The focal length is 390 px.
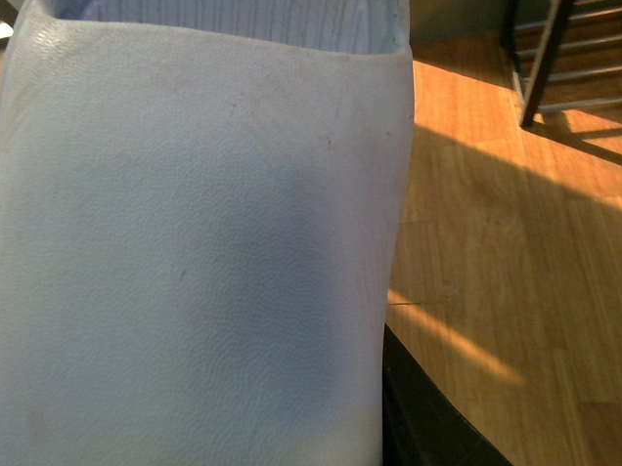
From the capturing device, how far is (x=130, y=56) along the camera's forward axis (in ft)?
0.215

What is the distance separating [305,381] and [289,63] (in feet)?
0.179

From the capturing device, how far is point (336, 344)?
67 millimetres

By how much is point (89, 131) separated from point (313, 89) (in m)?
0.038

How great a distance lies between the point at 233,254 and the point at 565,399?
524 mm

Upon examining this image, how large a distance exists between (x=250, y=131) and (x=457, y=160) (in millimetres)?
627

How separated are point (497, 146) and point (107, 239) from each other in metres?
0.671

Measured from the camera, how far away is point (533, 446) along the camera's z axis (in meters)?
0.426

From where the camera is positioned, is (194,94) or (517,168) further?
(517,168)

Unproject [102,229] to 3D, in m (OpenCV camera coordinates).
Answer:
(-0.033, -0.001, 0.062)

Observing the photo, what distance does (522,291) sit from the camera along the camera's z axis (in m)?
0.511

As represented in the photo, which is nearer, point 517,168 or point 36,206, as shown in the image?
point 36,206

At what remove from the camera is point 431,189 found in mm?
617

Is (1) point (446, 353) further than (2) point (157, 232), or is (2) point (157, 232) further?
(1) point (446, 353)

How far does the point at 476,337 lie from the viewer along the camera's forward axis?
0.497 m

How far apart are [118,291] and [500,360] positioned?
51.5 centimetres

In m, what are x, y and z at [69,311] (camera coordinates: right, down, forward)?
(-0.038, 0.012, 0.062)

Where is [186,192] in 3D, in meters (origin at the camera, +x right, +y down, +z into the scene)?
(-0.020, -0.006, 0.062)

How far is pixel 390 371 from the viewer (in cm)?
6.9

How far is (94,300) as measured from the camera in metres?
0.062

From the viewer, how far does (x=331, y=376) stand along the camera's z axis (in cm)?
6.7
